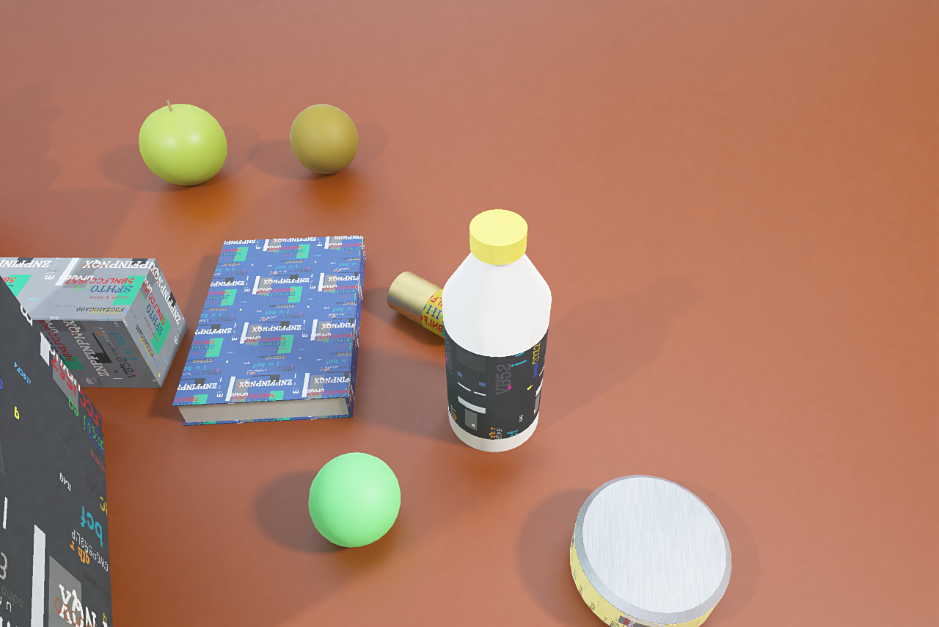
Q1. Any idea how far the book @ x=277, y=333 is from the box @ x=101, y=316, in inches? Answer in JSON.
A1. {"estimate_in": 4.5}

Q2. In this picture, how far from the camera is the book @ x=277, y=333, in inches? Answer in JSON.
A2. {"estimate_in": 19.0}

Q3. Depth estimate for the box @ x=101, y=316, please. (in inches) Answer in JSON.
A3. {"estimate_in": 16.9}

Q4. How much distance separates the camera from the bottle @ x=495, y=335, in inches? Answer in JSON.
A4. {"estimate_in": 14.0}

Q5. The point at x=516, y=255 is how far from the battery @ x=417, y=301, in inches? Answer in JSON.
A5. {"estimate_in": 6.8}

Q6. Please verify whether the lens is less than 10 inches from the battery @ x=417, y=301. Answer in JSON.
A6. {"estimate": false}

Q7. Depth check: which is nearer the camera, the point at x=246, y=346 or the point at x=350, y=506? Answer in JSON.
A7. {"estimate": "point at x=350, y=506"}

